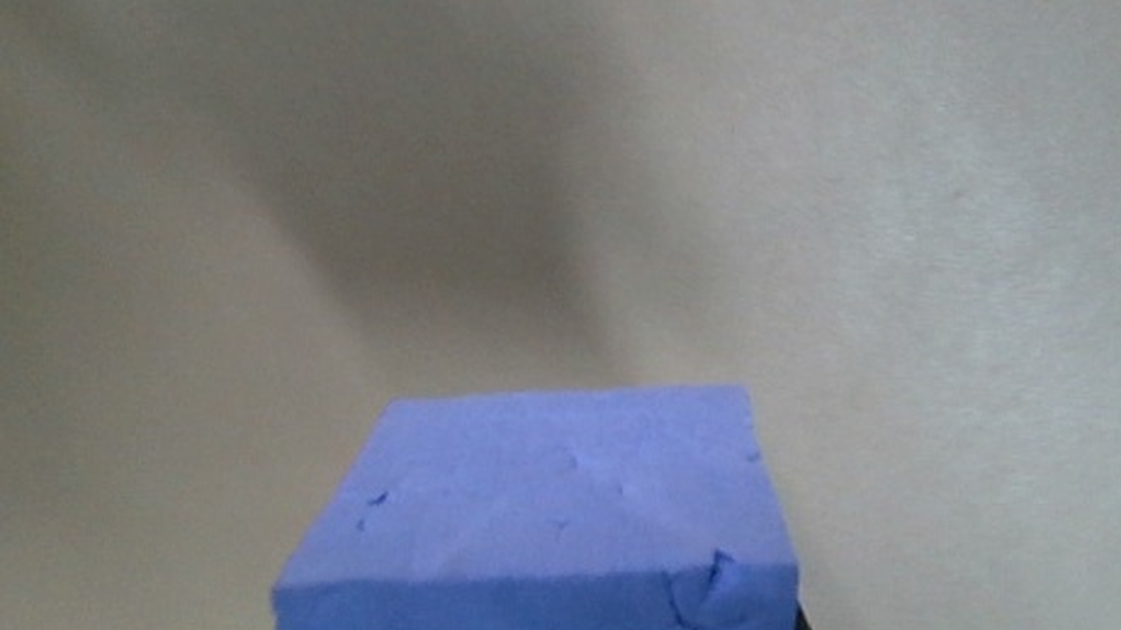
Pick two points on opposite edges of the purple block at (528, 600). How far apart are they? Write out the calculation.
Actual size ≈ 6.2 cm
Edge pixels: (275, 600), (796, 600)
Size in the image = 796 - 275 = 521 px
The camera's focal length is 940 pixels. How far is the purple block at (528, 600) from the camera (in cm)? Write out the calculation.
Distance from the camera = focal length · actual size / size in the image = 940 · 6.2 / 521 = 11.2 cm
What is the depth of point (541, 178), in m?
0.260
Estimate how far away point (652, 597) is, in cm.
11.3
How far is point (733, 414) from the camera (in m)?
0.158
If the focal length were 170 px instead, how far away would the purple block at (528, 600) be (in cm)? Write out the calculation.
Distance from the camera = focal length · actual size / size in the image = 170 · 6.2 / 521 = 2.0 cm
